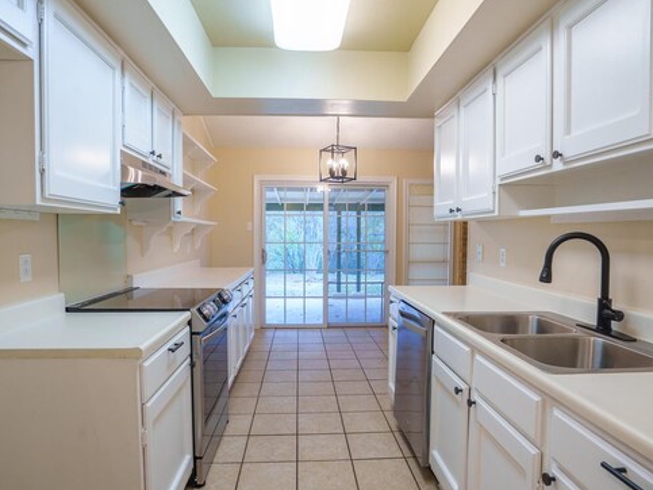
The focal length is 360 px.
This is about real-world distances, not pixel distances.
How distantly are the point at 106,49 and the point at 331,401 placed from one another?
2608 mm

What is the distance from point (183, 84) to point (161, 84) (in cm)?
14

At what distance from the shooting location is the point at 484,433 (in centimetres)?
134

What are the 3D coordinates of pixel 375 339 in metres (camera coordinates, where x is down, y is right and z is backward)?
(1.19, 0.61, -4.52)

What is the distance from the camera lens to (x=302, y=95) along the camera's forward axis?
2.53m

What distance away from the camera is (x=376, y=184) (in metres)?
5.03

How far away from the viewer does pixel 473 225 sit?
9.14 ft

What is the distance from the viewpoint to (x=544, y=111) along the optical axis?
155cm

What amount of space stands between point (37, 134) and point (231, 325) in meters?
1.91

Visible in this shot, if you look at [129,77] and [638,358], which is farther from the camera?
[129,77]

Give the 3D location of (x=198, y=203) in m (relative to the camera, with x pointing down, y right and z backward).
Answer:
(-0.44, -1.39, -3.89)

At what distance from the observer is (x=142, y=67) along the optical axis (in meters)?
2.06

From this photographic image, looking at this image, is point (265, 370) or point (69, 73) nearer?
point (69, 73)

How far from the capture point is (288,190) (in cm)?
497

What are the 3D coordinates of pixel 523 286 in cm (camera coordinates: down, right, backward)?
(24, 115, -213)

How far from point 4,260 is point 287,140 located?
3709mm

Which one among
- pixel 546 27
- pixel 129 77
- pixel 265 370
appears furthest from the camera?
pixel 265 370

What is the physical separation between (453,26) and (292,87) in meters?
1.12

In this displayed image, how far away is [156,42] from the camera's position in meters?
1.80

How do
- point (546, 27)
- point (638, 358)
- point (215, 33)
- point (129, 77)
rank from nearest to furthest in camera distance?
point (638, 358) < point (546, 27) < point (129, 77) < point (215, 33)

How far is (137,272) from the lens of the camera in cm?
261

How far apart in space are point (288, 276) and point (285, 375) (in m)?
1.88

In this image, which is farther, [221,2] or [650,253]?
[221,2]
